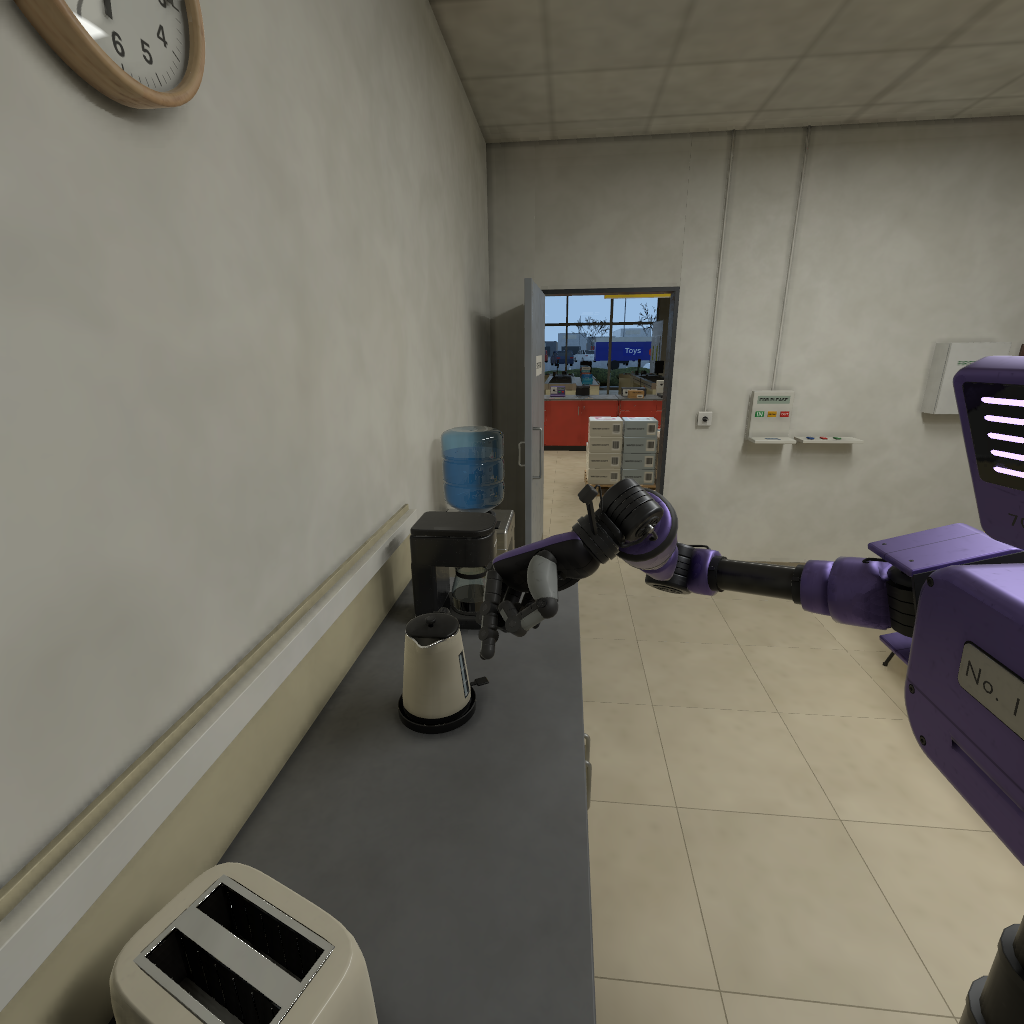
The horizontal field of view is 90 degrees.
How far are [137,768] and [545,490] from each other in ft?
19.287

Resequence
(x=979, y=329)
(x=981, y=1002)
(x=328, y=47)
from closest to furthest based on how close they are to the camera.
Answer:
(x=981, y=1002) < (x=328, y=47) < (x=979, y=329)

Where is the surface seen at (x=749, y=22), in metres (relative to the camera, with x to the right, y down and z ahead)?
(0.999, -2.059, 2.152)

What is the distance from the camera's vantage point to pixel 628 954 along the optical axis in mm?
1505

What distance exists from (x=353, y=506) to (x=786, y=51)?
2886mm

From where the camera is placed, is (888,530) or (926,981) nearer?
(926,981)

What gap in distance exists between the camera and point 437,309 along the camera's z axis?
2.227 m

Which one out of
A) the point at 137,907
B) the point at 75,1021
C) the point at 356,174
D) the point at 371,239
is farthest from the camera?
the point at 371,239

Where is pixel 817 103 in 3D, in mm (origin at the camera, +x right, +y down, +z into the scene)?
(1719, -2298, 2878)

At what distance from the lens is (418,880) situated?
2.660 ft

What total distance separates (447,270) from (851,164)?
2.776m

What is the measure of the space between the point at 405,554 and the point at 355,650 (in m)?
0.479

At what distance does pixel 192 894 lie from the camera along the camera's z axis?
1.985 feet

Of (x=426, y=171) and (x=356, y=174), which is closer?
(x=356, y=174)

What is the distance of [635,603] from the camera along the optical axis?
3.573 meters

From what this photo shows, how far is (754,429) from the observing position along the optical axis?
3.698 meters

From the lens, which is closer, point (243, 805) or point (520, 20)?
point (243, 805)

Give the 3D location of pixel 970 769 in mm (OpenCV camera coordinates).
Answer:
(639, 359, 713)

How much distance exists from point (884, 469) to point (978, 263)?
139.6 cm

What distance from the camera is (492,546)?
58.55 inches

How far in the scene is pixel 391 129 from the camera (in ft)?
5.297

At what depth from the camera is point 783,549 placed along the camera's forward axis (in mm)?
4004

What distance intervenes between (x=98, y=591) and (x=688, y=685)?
8.698ft
